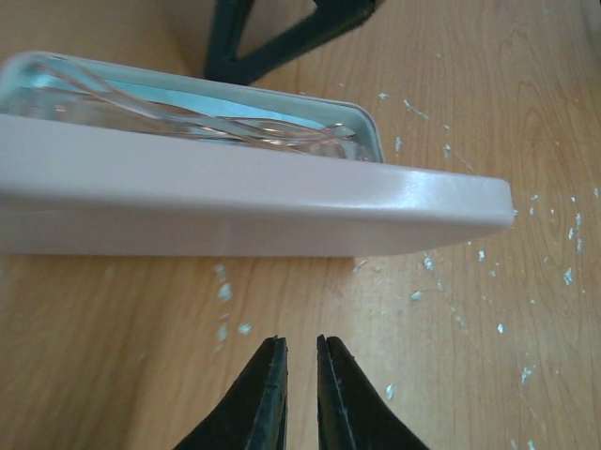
Sideways move to line up with the light blue cloth at column 201, row 97, please. Tell me briefly.
4.5cm to the left or so.

How much lateral travel brings the tool tip in line with the sunglasses at column 238, row 126? Tell me briefly.
2.9cm to the left, roughly.

